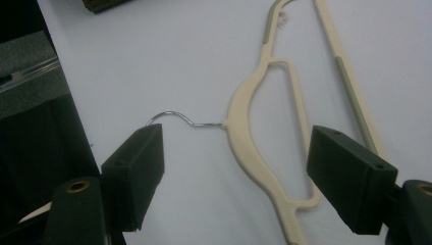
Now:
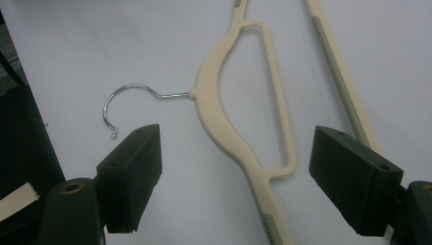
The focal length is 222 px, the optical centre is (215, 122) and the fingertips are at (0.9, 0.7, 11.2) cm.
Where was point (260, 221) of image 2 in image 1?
out of view
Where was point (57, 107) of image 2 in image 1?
[101, 129]
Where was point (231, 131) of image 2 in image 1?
[261, 162]
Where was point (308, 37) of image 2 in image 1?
[330, 76]
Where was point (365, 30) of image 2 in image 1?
[385, 71]
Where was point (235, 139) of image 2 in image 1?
[264, 170]
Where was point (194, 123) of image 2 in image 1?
[225, 152]
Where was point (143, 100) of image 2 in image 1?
[178, 127]
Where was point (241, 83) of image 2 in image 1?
[269, 116]
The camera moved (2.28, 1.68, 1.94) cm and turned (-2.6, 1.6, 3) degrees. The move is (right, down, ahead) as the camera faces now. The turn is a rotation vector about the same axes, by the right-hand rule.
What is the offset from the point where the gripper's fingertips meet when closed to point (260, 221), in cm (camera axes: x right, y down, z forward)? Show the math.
In image 1: out of view, so can't triangulate
Estimated depth ≈ 14.7 cm
Right of the camera = (x − centre x) × depth ÷ focal length = (260 − 215) × 14.7 ÷ 222 = 3.0 cm
Down from the camera = (y − centre y) × depth ÷ focal length = (221 − 122) × 14.7 ÷ 222 = 6.6 cm
Offset = (right, down, depth) − fingertips = (3.0, 6.6, 14.7) − (0.9, 0.7, 11.2) = (2.1, 5.9, 3.5) cm
Between the fingers? no
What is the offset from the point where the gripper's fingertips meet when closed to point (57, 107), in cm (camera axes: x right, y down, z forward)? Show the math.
In image 1: (101, 129)
Lens distortion: small
Without the rotation = (101, 129) rotated by (2.6, -1.6, -3) degrees = (93, 125)
Shift in x = 93 − 57 = 36 px
Pixels from centre = 93 − 215 = -122 px
Depth = (focal length × move right − pixels from centre × move ahead) ÷ shift = (222 × 2.28 − (-122) × 1.94) ÷ 36 = (506.16 − (-236.68)) ÷ 36 = 742.84 ÷ 36 = 20.6 cm
Right of the camera = (x − centre x) × depth ÷ focal length = (57 − 215) × 20.6 ÷ 222 = -14.7 cm
Down from the camera = (y − centre y) × depth ÷ focal length = (107 − 122) × 20.6 ÷ 222 = -1.4 cm
Offset = (right, down, depth) − fingertips = (-14.7, -1.4, 20.6) − (0.9, 0.7, 11.2) = (-15.6, -2.1, 9.4) cm
Between the fingers? no
